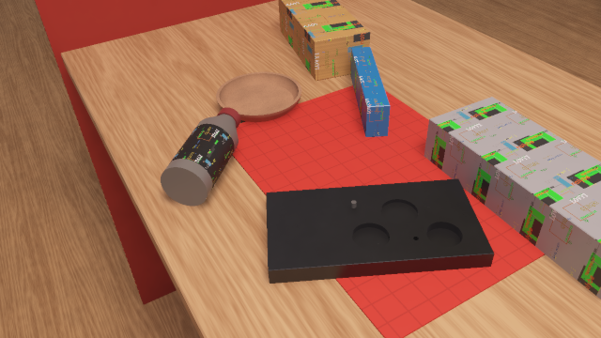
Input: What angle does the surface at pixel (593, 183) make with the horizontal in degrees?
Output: 0°
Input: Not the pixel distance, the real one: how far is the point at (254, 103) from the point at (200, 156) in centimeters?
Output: 19 centimeters
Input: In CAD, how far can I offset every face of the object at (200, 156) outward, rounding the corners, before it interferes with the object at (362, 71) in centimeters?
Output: 16 centimeters
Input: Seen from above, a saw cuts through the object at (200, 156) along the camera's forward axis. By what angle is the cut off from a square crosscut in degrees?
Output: 75°
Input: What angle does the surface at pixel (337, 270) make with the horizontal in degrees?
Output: 90°
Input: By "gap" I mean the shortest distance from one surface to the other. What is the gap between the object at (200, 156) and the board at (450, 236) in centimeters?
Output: 6 centimeters
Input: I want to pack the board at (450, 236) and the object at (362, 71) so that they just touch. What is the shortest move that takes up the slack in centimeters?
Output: 11 centimeters
